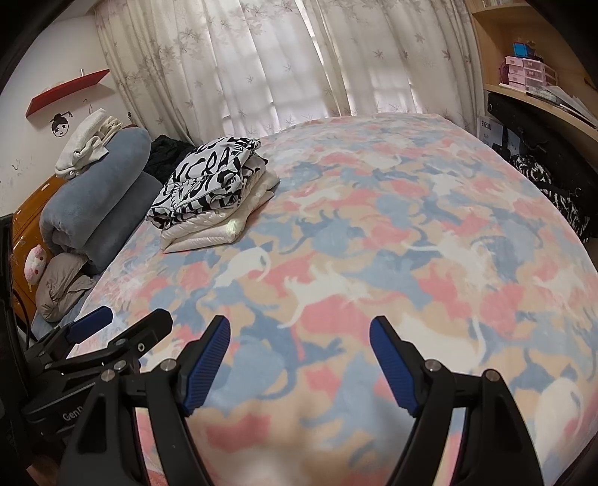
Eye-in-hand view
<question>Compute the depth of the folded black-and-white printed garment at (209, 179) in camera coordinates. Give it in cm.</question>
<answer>48 cm from the camera.</answer>
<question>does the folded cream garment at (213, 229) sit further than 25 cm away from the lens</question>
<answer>Yep</answer>
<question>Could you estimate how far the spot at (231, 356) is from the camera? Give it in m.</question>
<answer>0.31 m from the camera.</answer>
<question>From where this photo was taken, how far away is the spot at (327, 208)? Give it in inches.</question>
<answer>It's about 21 in away.</answer>
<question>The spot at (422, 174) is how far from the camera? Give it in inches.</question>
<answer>Roughly 21 in from the viewpoint.</answer>
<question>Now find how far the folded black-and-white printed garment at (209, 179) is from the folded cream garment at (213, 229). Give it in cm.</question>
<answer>I'd say 12 cm.</answer>
